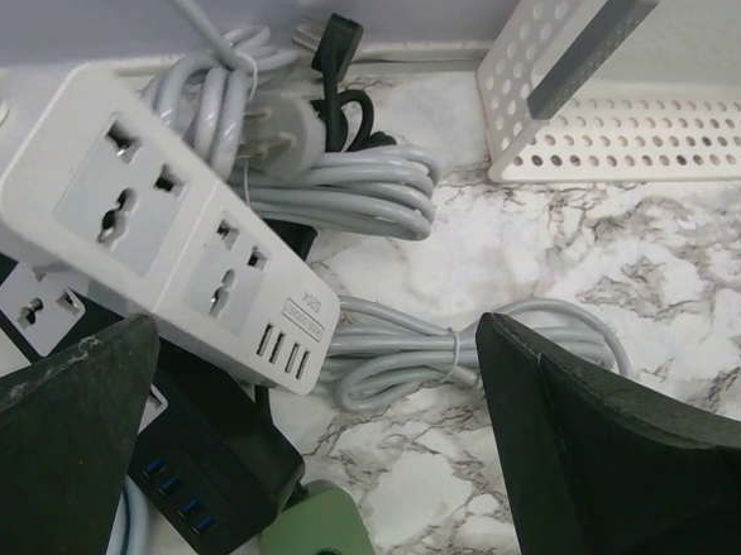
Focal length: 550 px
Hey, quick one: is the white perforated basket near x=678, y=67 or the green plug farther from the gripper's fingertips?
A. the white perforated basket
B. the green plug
A. the white perforated basket
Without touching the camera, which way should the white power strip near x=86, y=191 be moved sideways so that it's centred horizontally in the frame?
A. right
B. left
A. right
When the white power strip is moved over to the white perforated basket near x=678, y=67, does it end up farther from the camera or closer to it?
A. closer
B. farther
B. farther
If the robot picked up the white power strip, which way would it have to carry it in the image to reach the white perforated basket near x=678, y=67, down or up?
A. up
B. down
A. up
